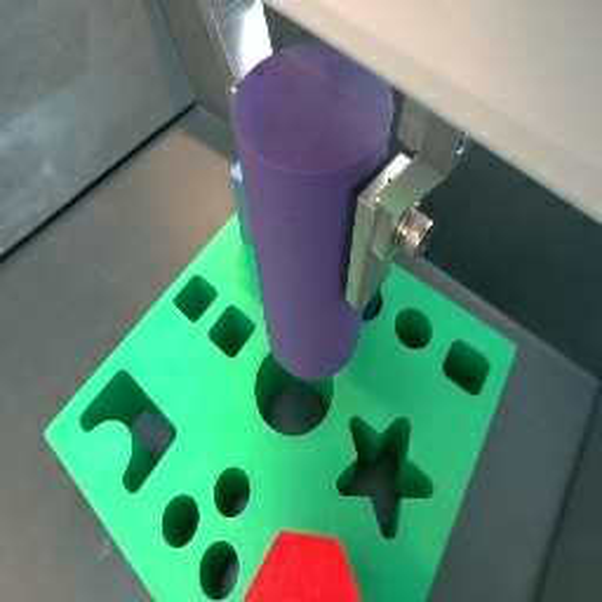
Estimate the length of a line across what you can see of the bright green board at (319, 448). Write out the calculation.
True span ≈ 24.2 cm
Edges: (99, 369), (460, 500)
Span in pixels = √((460 - 99)² + (500 - 369)²) = 384 px
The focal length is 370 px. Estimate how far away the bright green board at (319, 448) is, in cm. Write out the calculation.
Depth = focal length · true span / span in pixels = 370 · 24.2 / 384 = 23.3 cm
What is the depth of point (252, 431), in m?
0.233
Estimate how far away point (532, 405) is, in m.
0.284
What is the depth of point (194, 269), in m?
0.295
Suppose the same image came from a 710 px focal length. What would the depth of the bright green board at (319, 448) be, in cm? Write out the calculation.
Depth = focal length · true span / span in pixels = 710 · 24.2 / 384 = 44.7 cm
